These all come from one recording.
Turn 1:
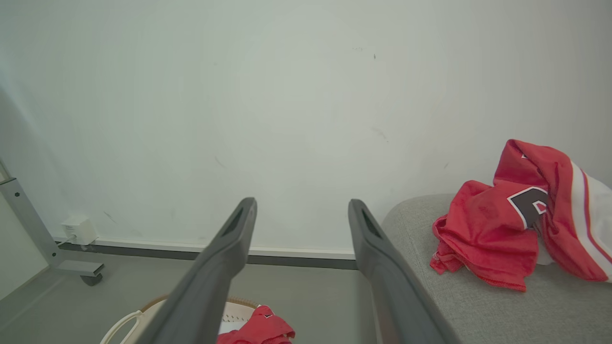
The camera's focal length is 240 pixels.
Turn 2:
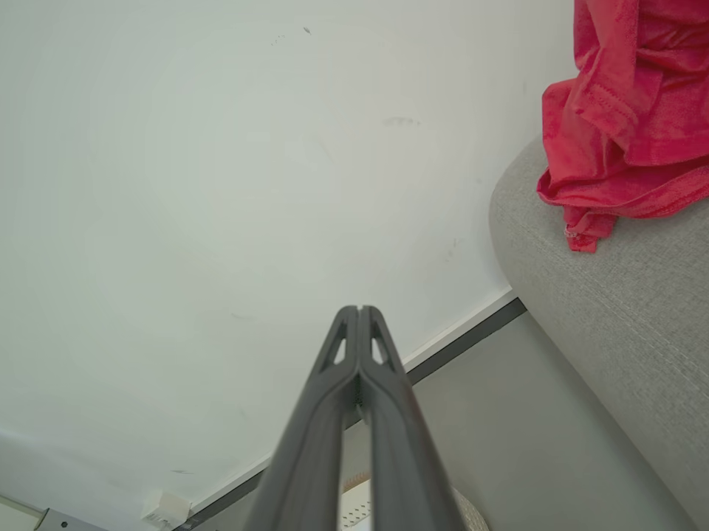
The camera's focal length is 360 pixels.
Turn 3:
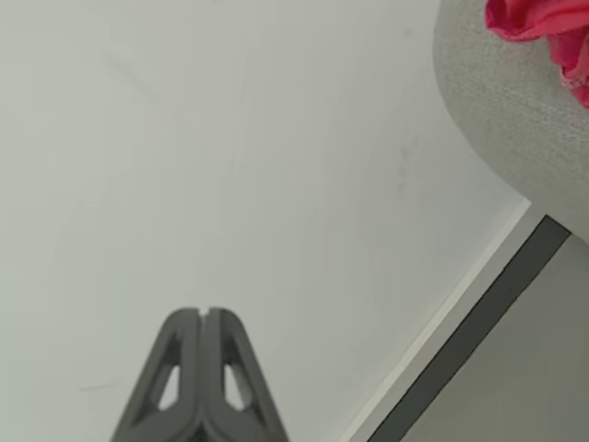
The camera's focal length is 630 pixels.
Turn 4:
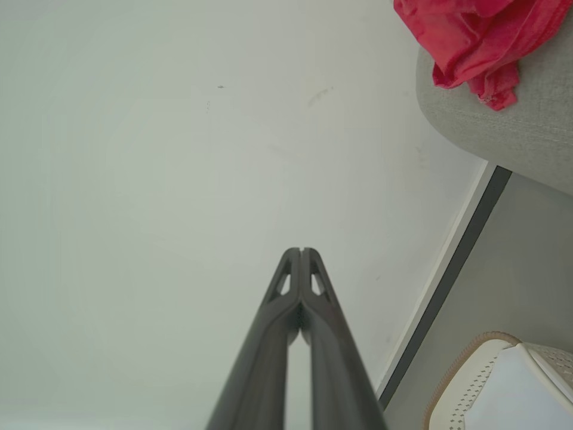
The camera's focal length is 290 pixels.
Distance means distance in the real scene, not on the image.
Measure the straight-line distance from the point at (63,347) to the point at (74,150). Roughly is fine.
52cm
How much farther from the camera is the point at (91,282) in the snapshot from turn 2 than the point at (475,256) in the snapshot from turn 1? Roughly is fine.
35cm
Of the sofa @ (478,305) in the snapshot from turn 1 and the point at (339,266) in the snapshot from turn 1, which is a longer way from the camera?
The point at (339,266) in the snapshot from turn 1
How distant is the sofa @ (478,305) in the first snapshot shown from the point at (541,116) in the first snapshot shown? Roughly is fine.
49cm
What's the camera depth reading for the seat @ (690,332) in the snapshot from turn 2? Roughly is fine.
18cm
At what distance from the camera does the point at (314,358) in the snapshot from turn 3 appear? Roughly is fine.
70cm
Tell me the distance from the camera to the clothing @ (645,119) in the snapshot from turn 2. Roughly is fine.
22cm
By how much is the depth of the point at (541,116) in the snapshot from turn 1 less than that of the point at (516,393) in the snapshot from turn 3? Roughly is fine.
20cm
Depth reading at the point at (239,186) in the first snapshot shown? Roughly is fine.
67cm
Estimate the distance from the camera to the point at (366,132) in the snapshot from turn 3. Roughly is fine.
61cm
